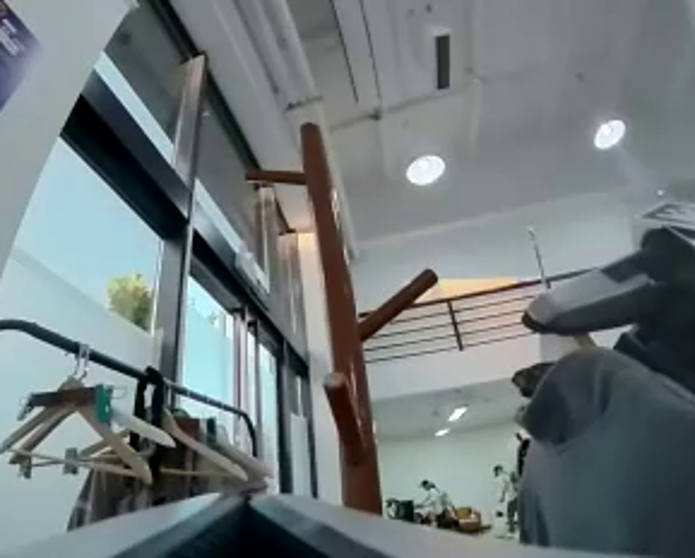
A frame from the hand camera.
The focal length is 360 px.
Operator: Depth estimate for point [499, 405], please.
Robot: approx. 4944 mm
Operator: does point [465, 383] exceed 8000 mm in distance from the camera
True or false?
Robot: false
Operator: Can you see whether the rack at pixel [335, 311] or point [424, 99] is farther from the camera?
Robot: point [424, 99]
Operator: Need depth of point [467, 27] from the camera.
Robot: approx. 3666 mm
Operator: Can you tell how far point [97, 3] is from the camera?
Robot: approx. 816 mm
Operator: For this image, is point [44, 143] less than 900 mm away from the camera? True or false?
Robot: true
